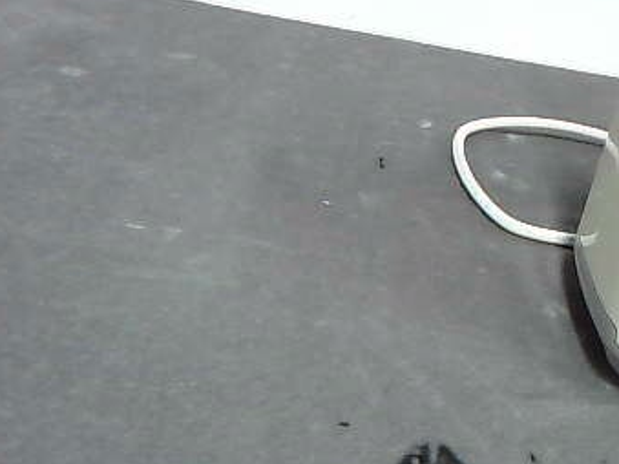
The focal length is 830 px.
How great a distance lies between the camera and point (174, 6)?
29.91 inches

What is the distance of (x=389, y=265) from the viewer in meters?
0.417

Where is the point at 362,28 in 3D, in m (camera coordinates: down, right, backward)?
(-0.184, 0.049, -0.773)

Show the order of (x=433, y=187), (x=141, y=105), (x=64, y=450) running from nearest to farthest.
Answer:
(x=64, y=450)
(x=433, y=187)
(x=141, y=105)

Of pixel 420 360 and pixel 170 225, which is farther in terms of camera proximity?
pixel 170 225

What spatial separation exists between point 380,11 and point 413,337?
467mm

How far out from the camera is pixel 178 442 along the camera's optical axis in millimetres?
300

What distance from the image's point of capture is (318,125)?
1.860 ft

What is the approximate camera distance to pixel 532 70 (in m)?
0.728

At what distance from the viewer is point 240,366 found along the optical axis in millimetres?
339

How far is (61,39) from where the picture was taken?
2.144 ft

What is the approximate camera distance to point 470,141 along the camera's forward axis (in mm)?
570

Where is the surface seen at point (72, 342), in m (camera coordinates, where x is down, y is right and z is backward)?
(0.045, -0.093, -0.345)

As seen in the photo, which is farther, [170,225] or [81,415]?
[170,225]

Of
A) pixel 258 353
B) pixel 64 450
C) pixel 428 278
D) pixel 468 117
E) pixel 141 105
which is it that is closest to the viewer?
pixel 64 450

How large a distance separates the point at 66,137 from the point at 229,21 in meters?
0.276

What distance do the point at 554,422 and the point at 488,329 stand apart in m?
0.064

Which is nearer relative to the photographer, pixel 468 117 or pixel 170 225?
pixel 170 225

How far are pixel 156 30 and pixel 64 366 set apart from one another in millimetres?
422

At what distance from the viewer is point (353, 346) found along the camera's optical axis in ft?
1.170

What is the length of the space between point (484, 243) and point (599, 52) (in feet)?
1.286

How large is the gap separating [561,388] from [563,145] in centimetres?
28.5

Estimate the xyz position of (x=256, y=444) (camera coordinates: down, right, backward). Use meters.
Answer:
(0.077, -0.019, -0.301)
